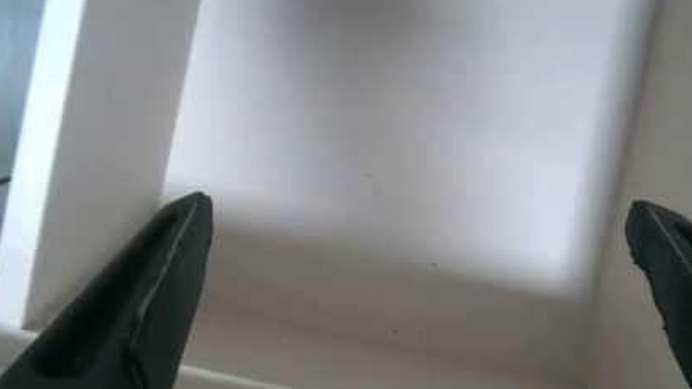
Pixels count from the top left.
Between the point at column 371, row 287 and the point at column 672, row 138, which is further from where the shot was taken? Answer: The point at column 371, row 287.
Find the distance between the point at column 371, row 287 and the point at column 470, row 273. Roughly is fine. Don't use digits. Answer: Seven centimetres.
I want to know how far the point at column 519, row 167 is from the camera. Roughly is fine. Don't use digits. Answer: Thirty-nine centimetres.
distance from camera to the point at column 426, row 324? Roughly is fine. Don't use digits. Answer: Thirty-nine centimetres.
Under 67 centimetres from the camera, the point at column 458, row 219? Answer: Yes.
Range to the point at column 470, row 273? Roughly is fine. Don't use digits. Answer: Thirty-nine centimetres.
Quick one: depth of the point at column 657, row 10? Roughly is fine. Don't use digits. Answer: Thirty-seven centimetres.
